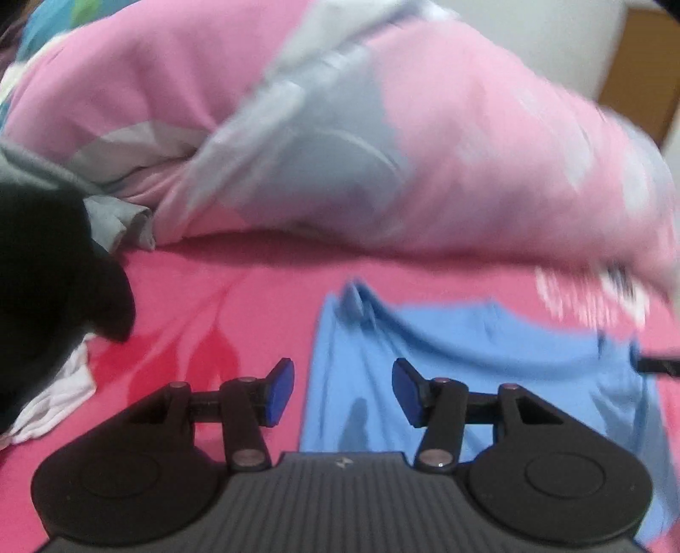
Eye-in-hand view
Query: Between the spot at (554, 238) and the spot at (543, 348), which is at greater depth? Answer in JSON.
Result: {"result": "spot at (554, 238)"}
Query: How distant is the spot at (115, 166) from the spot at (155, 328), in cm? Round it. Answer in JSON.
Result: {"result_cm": 15}
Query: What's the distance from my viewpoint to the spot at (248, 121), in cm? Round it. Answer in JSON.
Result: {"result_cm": 19}
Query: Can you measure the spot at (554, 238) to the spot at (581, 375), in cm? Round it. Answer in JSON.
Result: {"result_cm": 17}
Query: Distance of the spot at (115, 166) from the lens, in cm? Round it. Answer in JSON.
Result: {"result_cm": 21}
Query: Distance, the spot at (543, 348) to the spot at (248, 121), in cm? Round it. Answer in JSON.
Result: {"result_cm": 32}
